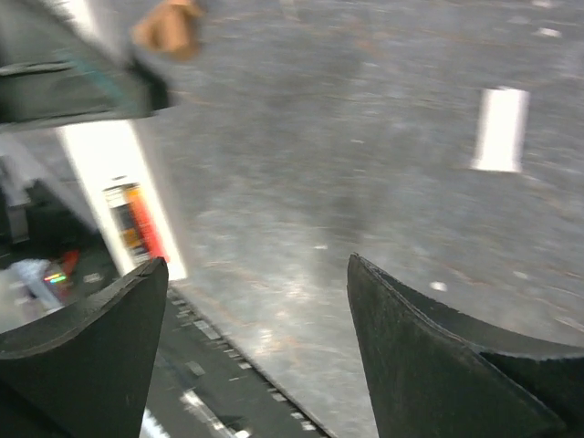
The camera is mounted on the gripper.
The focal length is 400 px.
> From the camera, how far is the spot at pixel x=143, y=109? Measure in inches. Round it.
6in
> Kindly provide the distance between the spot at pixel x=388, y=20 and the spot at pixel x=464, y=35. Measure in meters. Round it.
0.06m
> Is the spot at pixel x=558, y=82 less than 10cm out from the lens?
No
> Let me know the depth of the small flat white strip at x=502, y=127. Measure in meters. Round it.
0.31m
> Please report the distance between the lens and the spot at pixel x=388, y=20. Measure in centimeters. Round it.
35cm
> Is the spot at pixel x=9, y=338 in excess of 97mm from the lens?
No
